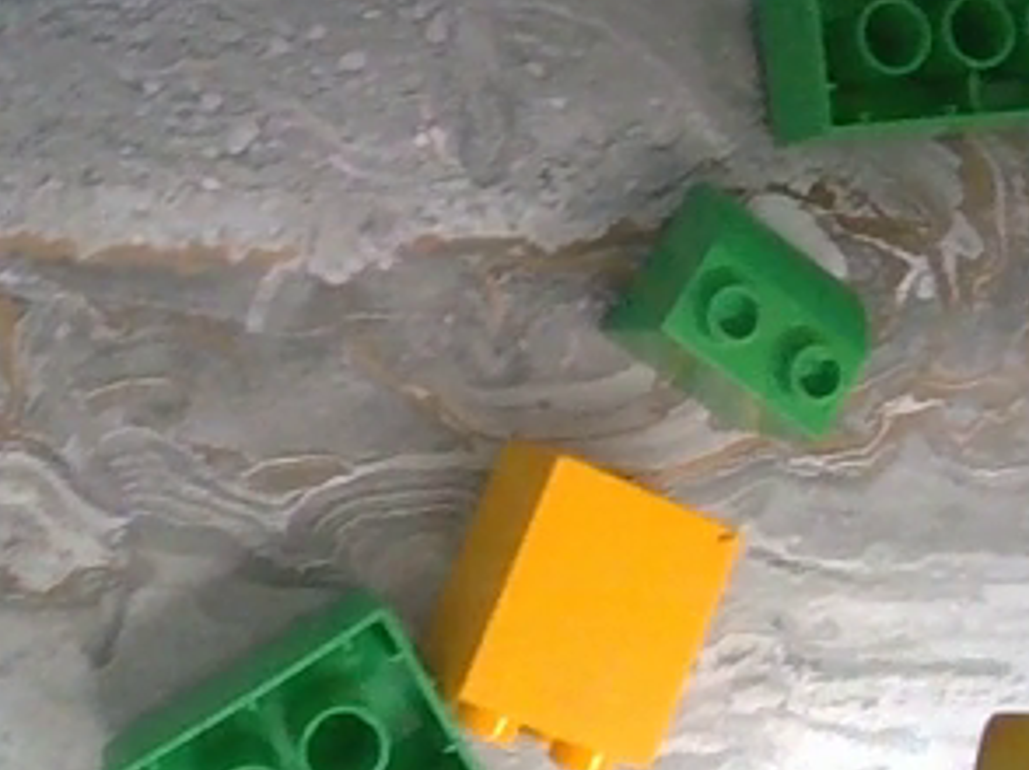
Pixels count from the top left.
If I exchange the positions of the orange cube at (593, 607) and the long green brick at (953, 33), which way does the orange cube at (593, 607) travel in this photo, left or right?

Right.

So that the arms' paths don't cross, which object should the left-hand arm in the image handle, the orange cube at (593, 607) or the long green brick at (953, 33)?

The orange cube.

